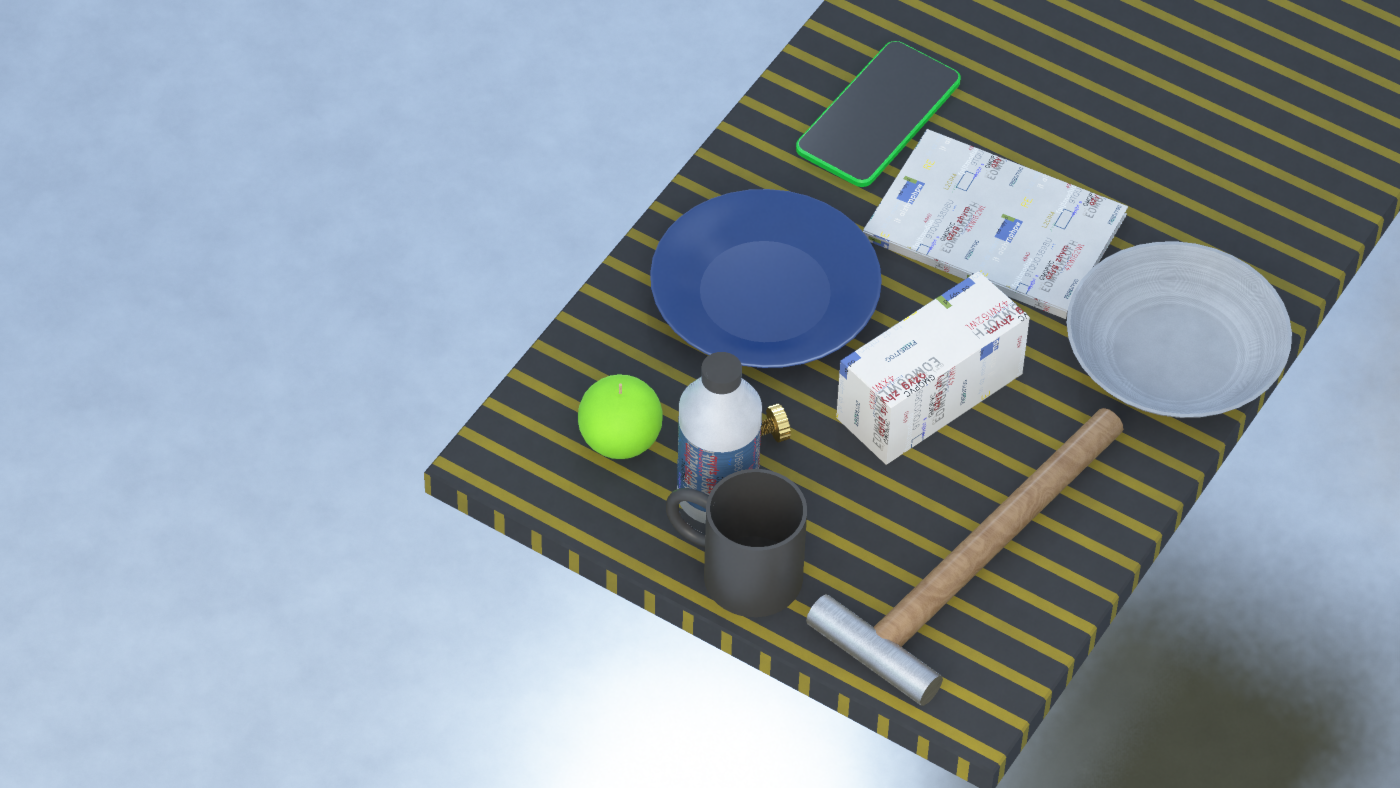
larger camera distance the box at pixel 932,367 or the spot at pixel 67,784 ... The spot at pixel 67,784.
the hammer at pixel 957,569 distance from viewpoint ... 10.4 ft.
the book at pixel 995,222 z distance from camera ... 11.2 ft.
